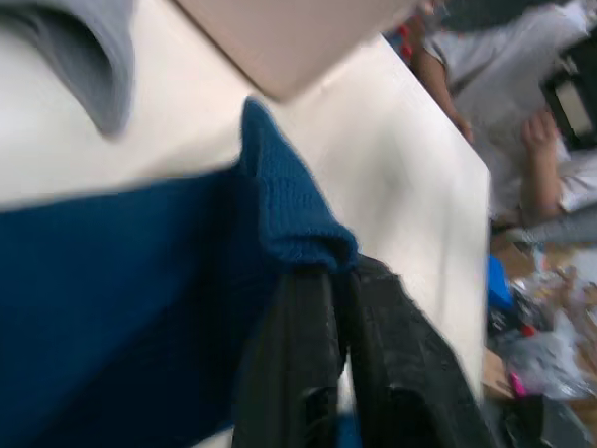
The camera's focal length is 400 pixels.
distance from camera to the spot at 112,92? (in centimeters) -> 14.8 centimeters
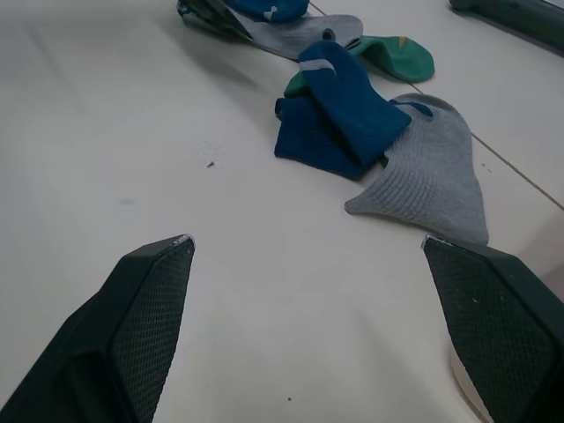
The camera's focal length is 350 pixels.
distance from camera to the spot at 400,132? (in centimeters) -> 27.6 centimeters
